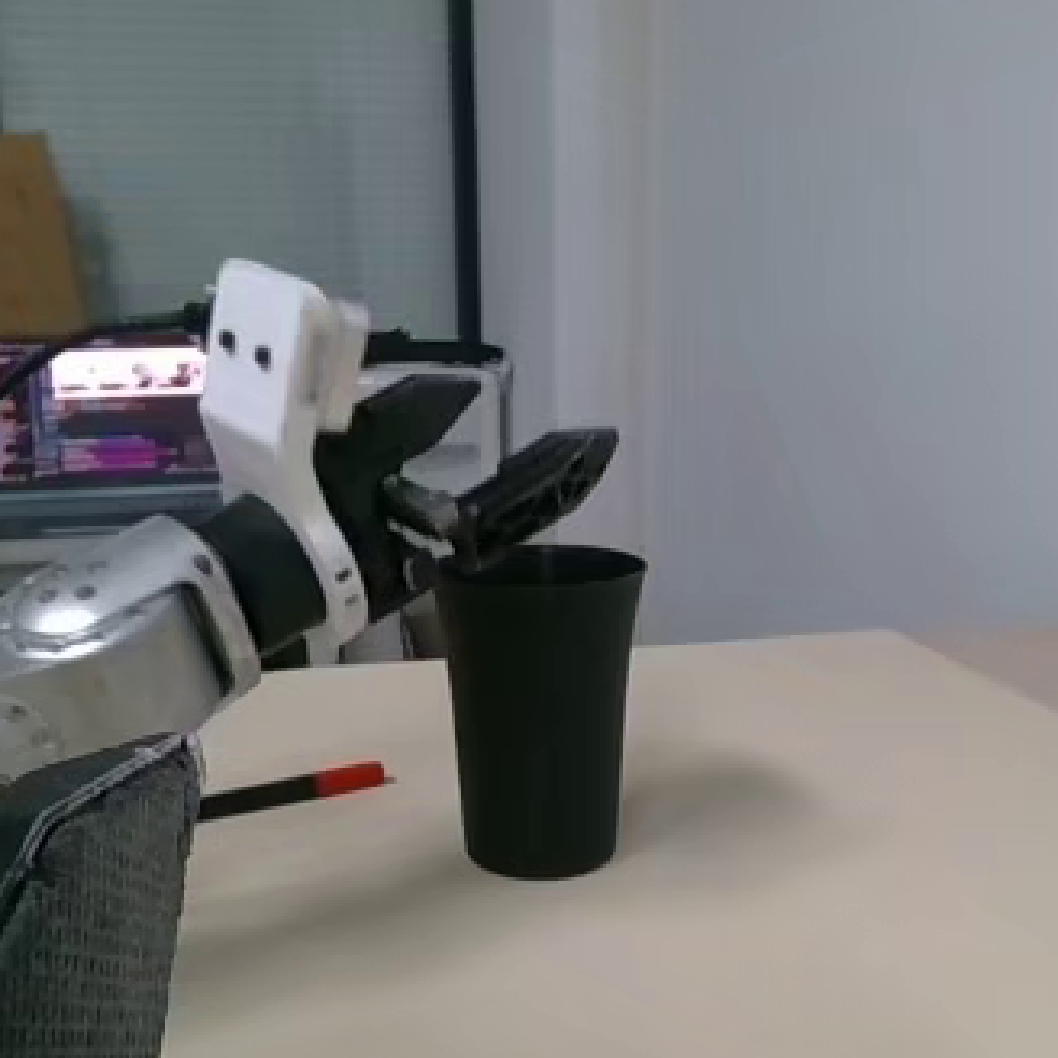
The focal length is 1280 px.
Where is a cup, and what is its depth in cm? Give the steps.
Pixel: (514, 711)
Opposite edges: (453, 712), (624, 712)
Span in pixels = 624 - 453 = 171 px
Physical span ≈ 6.4 cm
Depth = focal length · physical span / span in pixels = 1280 · 6.4 / 171 = 47.9 cm
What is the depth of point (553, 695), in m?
0.459
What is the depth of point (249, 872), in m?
0.488
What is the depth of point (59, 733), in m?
0.343
